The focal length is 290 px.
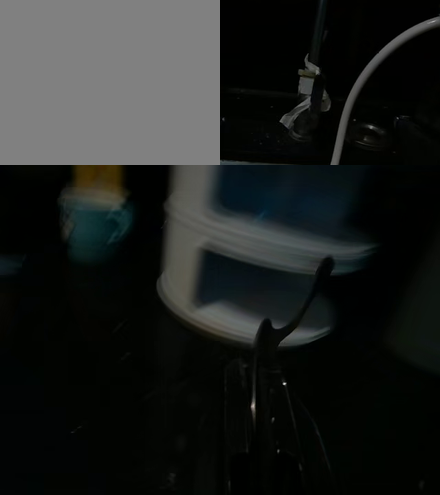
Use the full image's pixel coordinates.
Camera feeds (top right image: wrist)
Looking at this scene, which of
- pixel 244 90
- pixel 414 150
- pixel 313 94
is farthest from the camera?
pixel 244 90

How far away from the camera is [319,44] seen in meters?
0.376

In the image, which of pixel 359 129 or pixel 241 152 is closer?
pixel 241 152

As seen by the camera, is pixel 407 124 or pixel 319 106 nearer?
pixel 407 124

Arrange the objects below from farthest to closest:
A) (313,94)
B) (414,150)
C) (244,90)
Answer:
(244,90) > (313,94) > (414,150)

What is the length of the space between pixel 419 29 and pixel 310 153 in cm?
21.2

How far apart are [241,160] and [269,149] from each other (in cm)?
4.1

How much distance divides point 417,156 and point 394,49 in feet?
0.751

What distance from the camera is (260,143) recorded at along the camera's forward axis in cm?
39.1

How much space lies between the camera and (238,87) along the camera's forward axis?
1.373 feet

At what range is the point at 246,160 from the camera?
36.7 centimetres

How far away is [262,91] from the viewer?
427mm

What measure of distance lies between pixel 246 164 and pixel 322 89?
0.142 metres

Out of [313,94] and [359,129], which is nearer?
[313,94]

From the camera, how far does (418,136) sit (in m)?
0.096

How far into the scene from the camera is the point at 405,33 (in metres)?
0.306

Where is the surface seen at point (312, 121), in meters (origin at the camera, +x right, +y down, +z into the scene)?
(-0.023, 0.048, 0.355)

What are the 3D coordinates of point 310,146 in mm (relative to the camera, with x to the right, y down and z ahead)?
(-28, 91, 407)

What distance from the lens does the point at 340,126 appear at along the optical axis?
36.9 cm

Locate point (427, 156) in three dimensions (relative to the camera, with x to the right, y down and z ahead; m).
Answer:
(0.028, 0.022, 0.090)

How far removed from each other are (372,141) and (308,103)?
0.129 m

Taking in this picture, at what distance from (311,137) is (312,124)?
0.224 ft

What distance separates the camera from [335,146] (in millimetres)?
374
